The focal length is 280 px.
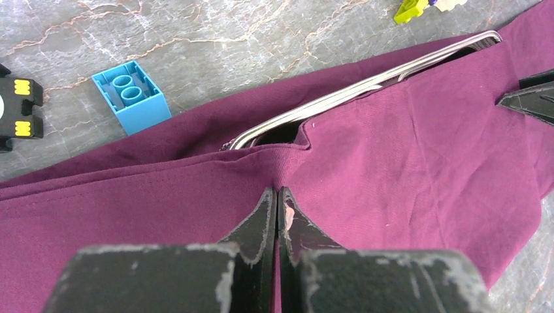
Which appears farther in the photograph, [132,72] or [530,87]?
[530,87]

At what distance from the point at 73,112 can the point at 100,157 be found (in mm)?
36

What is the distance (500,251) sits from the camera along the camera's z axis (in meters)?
0.323

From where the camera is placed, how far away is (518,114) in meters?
0.342

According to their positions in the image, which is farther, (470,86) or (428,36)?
(428,36)

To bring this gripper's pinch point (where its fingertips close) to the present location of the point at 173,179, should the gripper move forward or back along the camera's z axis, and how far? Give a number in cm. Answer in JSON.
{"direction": "forward", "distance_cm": 3.9}

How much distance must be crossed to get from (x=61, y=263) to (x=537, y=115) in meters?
0.460

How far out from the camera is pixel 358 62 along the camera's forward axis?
304 mm

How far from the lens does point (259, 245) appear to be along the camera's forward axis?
0.246ft

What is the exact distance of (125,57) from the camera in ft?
0.680

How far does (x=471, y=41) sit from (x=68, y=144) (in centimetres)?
39.1

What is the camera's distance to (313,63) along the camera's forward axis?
0.282 metres

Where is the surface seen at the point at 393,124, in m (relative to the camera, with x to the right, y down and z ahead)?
(0.107, -0.032, 0.268)

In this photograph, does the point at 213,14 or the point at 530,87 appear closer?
the point at 213,14

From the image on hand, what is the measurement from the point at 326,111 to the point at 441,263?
0.203 m

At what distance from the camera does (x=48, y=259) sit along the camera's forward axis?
0.171 meters

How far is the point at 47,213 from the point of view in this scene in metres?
0.171

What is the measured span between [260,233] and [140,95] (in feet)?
0.481

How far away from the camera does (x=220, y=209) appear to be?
7.56 inches

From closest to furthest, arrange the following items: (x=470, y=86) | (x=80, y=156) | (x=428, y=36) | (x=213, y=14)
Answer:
(x=80, y=156), (x=213, y=14), (x=470, y=86), (x=428, y=36)

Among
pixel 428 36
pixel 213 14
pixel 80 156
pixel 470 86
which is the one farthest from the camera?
pixel 428 36

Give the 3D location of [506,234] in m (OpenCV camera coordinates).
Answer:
(0.266, 0.091, 0.331)

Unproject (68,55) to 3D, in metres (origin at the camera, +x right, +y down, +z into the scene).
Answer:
(-0.147, -0.070, 0.192)

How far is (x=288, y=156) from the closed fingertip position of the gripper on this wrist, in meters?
0.023

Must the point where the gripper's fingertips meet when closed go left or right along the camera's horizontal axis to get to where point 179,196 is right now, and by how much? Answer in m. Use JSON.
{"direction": "left", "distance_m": 0.067}

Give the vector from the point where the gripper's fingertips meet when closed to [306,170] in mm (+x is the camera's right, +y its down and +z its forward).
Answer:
(22, -8, 71)

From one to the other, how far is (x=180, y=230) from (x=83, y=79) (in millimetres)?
126
